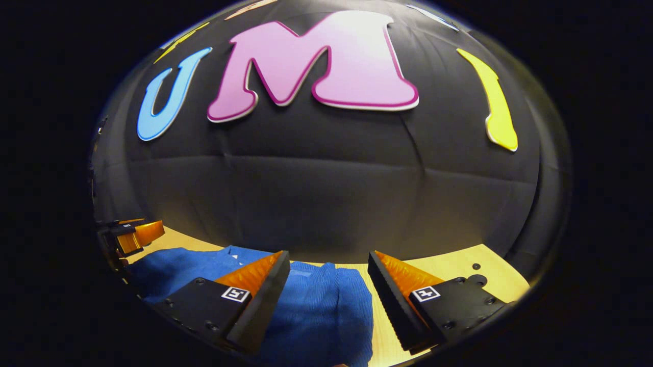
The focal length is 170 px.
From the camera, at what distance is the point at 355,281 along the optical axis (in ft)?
0.779

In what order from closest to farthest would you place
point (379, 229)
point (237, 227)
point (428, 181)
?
1. point (428, 181)
2. point (379, 229)
3. point (237, 227)

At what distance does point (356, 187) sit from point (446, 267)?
0.932ft

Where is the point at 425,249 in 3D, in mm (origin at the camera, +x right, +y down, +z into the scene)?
(204, 146, 273)

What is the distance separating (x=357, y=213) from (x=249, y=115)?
0.797ft

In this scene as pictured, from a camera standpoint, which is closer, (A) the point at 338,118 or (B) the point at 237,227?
(A) the point at 338,118

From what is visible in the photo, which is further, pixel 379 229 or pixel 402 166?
pixel 379 229

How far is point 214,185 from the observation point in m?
0.258

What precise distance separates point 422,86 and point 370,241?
30.6cm

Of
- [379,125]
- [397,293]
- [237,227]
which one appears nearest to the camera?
[397,293]

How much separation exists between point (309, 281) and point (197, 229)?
1.059ft

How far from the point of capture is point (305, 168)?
231mm

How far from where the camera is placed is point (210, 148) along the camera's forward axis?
0.230m

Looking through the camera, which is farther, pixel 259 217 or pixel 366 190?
pixel 259 217

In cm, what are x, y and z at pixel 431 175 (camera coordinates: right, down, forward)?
(16.1, -2.2, 21.7)

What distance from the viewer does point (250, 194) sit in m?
0.257

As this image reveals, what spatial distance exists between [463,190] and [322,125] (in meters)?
0.272

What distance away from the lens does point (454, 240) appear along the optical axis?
0.261 m

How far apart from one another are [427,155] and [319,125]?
16.6 cm

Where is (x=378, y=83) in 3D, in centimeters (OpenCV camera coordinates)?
(7.0, -16.2, 17.4)

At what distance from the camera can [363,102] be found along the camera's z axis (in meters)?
0.187

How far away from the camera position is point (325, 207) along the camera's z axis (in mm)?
252

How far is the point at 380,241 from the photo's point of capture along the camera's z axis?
0.888 feet
